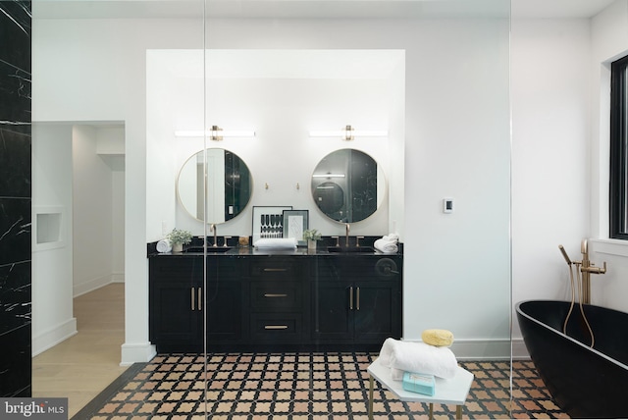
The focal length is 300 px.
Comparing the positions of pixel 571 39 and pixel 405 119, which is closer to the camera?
pixel 405 119

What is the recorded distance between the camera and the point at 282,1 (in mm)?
1749

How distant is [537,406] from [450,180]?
1440 mm

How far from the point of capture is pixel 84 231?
186 centimetres

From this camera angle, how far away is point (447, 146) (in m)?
1.73

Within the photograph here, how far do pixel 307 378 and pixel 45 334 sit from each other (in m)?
1.53

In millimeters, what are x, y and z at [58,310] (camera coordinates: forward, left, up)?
(1803, 1561, -614)

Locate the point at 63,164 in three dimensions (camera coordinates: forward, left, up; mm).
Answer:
(1754, 1490, 271)

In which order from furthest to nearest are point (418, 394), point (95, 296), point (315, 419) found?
1. point (95, 296)
2. point (315, 419)
3. point (418, 394)

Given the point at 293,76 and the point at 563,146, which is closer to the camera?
the point at 293,76

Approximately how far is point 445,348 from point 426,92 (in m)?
1.40

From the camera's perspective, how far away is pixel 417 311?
1695mm

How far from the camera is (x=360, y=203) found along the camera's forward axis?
1.67 m

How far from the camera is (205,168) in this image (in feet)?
5.32

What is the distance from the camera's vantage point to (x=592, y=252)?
2301mm

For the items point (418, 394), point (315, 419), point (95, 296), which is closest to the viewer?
point (418, 394)

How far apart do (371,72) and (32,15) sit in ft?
6.28

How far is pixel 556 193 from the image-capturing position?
229 cm

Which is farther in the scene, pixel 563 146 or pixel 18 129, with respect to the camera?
pixel 563 146

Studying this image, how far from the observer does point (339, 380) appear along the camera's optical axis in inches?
64.1

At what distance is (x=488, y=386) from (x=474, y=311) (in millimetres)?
406

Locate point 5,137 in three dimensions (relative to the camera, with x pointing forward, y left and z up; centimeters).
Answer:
(154, 162, 38)

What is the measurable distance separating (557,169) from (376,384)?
2108 millimetres
